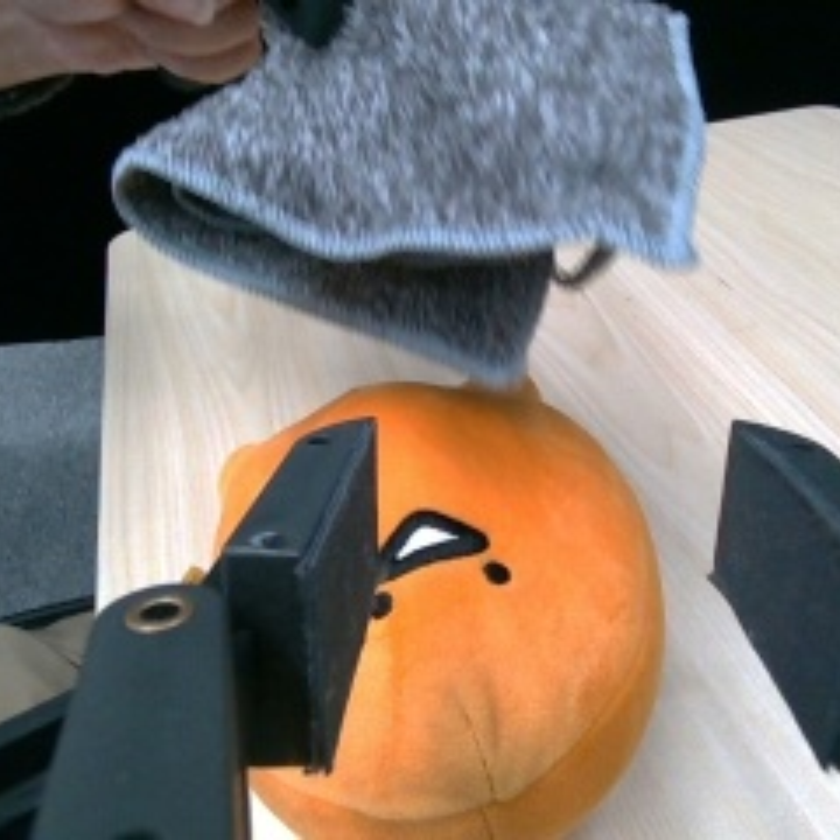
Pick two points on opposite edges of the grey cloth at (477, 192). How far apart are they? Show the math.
True span ~ 13.9 cm
Edge pixels: (117, 192), (694, 192)
Span in the image = 694 - 117 = 577 px
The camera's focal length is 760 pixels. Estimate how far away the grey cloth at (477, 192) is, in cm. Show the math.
Distance = focal length * true span / span in the image = 760 * 13.9 / 577 = 18.3 cm
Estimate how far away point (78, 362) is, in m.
1.586
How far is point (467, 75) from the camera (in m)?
0.186
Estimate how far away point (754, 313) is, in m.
0.418
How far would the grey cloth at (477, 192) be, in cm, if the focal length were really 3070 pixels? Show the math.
Distance = focal length * true span / span in the image = 3070 * 13.9 / 577 = 74.0 cm
